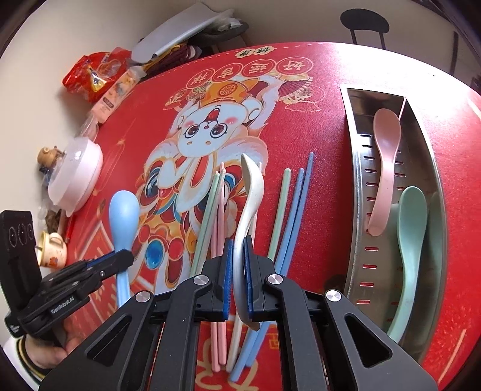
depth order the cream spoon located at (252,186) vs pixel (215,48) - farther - pixel (215,48)
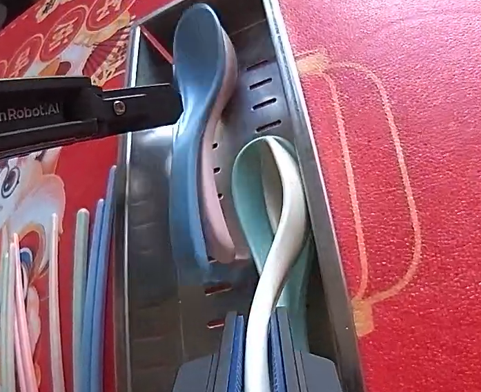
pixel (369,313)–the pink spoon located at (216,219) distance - 3 in
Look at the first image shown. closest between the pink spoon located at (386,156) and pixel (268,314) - pixel (268,314)
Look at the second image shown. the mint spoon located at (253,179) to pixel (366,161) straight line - 2 in
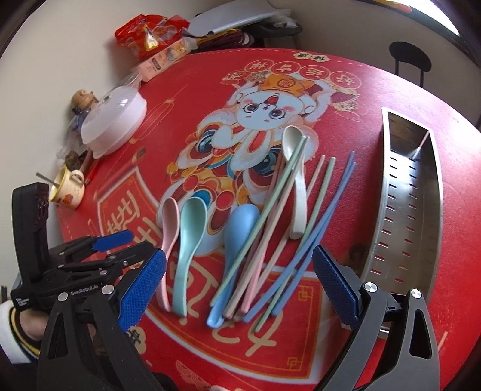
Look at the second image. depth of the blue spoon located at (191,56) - 8 in
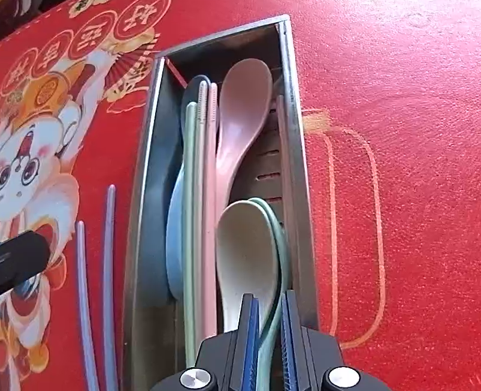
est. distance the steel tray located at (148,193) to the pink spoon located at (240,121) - 3 in
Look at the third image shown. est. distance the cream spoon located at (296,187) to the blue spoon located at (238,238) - 3 in
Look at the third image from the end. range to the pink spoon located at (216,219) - 7 in
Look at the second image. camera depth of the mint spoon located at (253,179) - 7 in
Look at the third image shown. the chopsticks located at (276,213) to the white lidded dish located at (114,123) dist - 16 in
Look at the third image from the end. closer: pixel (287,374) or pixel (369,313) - pixel (287,374)
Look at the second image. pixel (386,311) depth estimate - 6 in
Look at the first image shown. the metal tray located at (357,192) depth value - 5 in
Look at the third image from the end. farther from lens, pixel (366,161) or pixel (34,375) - pixel (34,375)
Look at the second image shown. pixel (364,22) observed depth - 9 in
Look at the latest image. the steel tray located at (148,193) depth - 8 in
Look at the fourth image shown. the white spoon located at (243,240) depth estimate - 7 in
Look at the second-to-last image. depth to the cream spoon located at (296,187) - 8 in
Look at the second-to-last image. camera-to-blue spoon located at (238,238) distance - 8 in
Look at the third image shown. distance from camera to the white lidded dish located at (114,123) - 13 in
